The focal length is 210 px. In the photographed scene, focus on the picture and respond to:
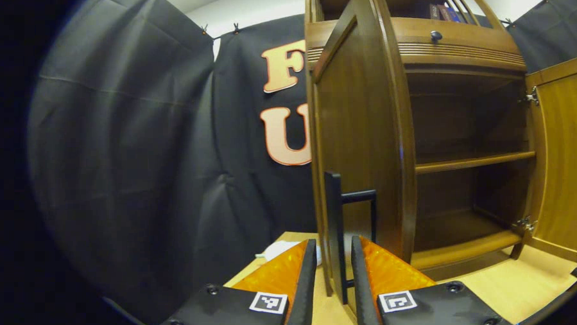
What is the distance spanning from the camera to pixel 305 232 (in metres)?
1.140

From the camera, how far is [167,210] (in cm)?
73.9

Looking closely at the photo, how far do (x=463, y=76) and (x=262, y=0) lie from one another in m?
1.575

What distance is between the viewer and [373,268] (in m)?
0.089

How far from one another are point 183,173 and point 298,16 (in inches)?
45.94

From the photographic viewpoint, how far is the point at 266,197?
3.818 ft

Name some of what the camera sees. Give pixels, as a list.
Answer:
- dark bar handle [335, 227]

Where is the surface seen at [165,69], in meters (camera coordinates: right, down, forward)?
(-0.572, -0.431, 0.704)

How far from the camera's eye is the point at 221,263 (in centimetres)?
90.1

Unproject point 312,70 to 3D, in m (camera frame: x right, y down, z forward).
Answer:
(0.042, -0.216, 0.385)

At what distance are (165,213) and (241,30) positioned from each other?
1269 mm

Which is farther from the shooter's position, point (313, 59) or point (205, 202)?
point (205, 202)

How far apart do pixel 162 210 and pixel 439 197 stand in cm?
111.8

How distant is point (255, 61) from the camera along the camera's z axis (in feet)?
3.402

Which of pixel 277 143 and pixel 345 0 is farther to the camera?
pixel 277 143

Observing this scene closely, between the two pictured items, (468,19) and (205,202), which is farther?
(205,202)

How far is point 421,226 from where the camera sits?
605 millimetres

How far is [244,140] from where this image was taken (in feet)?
3.661
